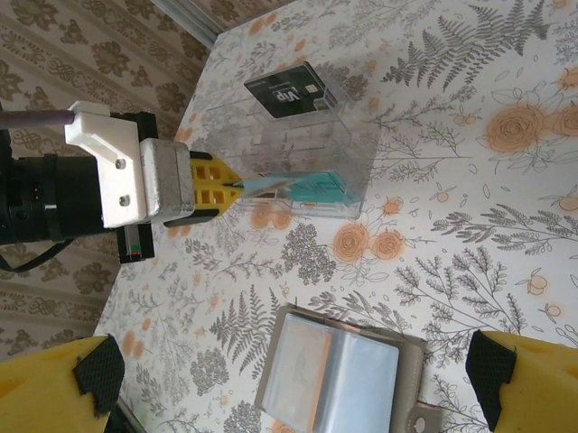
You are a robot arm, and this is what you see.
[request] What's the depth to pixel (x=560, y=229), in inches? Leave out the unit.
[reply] 9.6
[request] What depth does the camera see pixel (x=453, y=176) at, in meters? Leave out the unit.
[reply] 0.309
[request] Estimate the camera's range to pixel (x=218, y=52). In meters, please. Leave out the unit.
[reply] 0.741
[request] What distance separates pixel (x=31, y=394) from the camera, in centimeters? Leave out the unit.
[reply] 6.2
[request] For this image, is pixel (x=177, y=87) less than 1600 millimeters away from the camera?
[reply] yes
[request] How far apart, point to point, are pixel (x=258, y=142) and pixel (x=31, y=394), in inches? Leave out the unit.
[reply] 19.0
